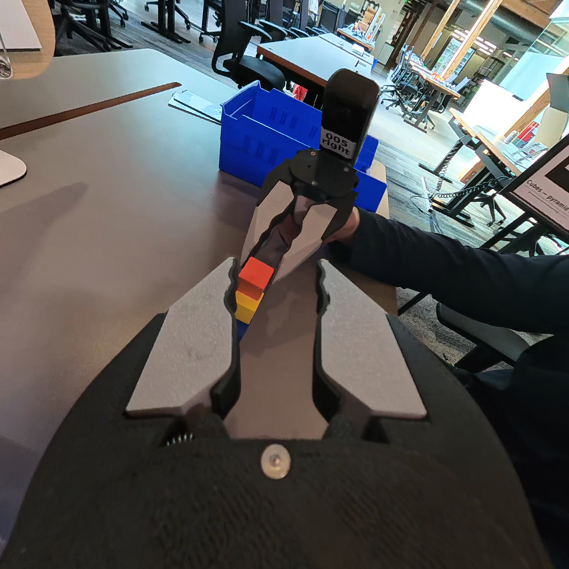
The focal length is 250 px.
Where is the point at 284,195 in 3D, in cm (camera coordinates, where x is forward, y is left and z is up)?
(26.1, 0.1, 9.2)

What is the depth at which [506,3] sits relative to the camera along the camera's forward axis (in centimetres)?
508.1

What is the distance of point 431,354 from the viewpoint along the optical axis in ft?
0.26

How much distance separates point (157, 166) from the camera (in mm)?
394

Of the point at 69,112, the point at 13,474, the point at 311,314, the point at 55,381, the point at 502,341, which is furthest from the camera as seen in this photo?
the point at 502,341

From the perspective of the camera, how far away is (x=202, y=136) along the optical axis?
1.646ft

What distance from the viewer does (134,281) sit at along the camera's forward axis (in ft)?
0.86

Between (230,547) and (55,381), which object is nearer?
(230,547)

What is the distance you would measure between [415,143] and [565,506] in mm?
5451

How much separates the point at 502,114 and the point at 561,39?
3295mm

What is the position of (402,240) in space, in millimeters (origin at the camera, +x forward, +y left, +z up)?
(380, -173, 66)

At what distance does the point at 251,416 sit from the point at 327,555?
0.20 metres

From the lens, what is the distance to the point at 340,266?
40.1cm

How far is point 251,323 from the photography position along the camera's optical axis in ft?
0.93

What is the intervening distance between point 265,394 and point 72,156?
405 mm

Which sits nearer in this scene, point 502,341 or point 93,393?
point 93,393

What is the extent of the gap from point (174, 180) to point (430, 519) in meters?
0.44

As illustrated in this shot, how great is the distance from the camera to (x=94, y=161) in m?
0.35

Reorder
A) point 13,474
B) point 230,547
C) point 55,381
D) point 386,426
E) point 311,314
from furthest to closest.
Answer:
point 311,314, point 55,381, point 13,474, point 386,426, point 230,547

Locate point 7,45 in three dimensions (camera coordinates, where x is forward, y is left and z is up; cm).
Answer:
(20.9, 23.6, 20.4)

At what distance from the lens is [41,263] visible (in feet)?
0.79

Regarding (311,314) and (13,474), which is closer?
(13,474)

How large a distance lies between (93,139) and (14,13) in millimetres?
181
